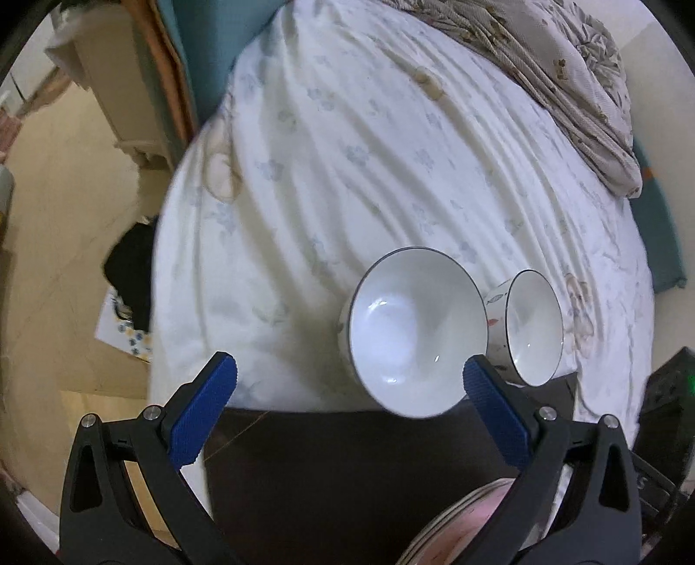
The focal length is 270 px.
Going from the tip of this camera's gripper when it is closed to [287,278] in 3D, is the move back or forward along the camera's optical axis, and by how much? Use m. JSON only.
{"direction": "forward", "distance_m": 0.057}

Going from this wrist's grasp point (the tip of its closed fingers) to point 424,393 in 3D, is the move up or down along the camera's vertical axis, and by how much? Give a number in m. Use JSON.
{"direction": "down", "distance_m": 0.048}

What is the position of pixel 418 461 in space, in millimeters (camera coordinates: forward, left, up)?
(189, -61, -159)

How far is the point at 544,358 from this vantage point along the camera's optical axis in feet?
0.712

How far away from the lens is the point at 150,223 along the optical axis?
35.2cm

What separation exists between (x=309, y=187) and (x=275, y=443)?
7.74 inches

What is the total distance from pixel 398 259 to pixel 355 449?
147mm

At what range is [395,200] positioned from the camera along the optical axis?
0.778ft

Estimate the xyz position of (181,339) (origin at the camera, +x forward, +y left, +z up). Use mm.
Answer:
(156, 116, -42)

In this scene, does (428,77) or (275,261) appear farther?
(428,77)

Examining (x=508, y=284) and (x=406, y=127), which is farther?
(x=406, y=127)

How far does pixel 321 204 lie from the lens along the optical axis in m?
0.205

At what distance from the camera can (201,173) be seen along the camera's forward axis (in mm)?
174

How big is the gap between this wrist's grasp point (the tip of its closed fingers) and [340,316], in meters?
0.064

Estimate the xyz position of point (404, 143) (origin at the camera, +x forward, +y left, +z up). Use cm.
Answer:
(25.0, -5.7, 14.2)

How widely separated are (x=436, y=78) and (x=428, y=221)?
277 mm

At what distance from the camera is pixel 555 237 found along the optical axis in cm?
31.7

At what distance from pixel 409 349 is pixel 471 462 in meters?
0.148

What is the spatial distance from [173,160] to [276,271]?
0.192 m

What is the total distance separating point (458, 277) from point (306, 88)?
0.226m

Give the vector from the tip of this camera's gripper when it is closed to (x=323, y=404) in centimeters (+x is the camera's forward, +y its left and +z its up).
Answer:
(4.9, 1.9, -5.6)

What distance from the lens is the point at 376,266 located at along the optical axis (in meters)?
0.161

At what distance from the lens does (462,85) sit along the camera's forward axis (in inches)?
13.59

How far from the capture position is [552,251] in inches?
12.14

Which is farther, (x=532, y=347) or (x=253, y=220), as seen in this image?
(x=532, y=347)

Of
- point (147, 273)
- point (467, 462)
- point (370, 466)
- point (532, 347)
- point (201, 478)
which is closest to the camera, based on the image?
point (201, 478)

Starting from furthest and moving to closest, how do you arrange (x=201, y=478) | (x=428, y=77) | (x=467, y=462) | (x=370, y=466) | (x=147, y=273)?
(x=147, y=273), (x=428, y=77), (x=467, y=462), (x=370, y=466), (x=201, y=478)
